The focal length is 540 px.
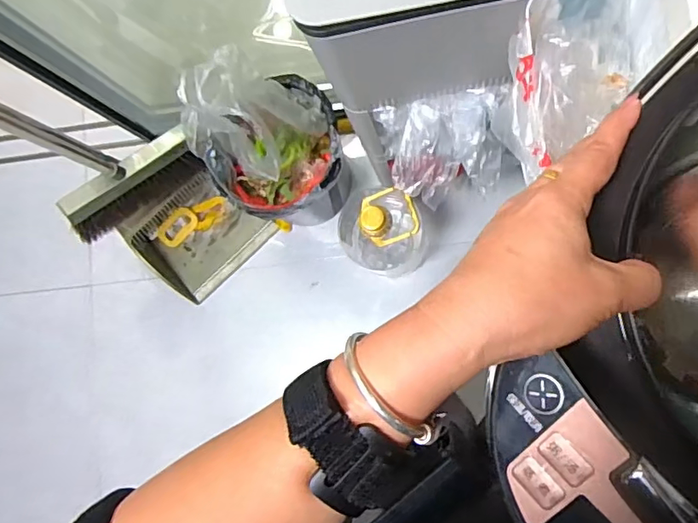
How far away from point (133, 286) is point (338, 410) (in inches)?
49.70

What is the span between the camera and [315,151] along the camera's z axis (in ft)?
3.526

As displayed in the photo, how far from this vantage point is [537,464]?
0.239 metres

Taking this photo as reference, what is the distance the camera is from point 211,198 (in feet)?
4.188

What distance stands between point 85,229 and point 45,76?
29.8 cm

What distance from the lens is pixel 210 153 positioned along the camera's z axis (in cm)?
101.9

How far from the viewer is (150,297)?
56.09 inches

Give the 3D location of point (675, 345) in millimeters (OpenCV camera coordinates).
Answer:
(222, 57, 351)

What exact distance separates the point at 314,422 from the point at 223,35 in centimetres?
101.8

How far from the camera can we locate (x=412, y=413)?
21.7 cm

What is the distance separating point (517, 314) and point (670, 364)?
0.716 feet

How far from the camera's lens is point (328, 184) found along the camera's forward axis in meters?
1.014

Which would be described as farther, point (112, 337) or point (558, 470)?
point (112, 337)

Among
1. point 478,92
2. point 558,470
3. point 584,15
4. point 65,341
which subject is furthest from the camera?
point 65,341

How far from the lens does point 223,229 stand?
49.82 inches

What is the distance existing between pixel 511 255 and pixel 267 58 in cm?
99.4

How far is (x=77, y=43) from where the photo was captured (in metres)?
1.142

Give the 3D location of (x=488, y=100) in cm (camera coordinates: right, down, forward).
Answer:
(18.9, -21.8, 71.6)

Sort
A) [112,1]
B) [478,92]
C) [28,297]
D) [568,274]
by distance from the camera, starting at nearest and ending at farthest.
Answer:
[568,274]
[478,92]
[112,1]
[28,297]

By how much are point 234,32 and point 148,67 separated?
352mm

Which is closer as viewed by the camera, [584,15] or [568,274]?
[568,274]

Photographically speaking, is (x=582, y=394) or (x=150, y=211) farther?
(x=150, y=211)

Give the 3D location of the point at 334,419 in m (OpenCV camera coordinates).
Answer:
(-0.005, 0.061, 0.209)
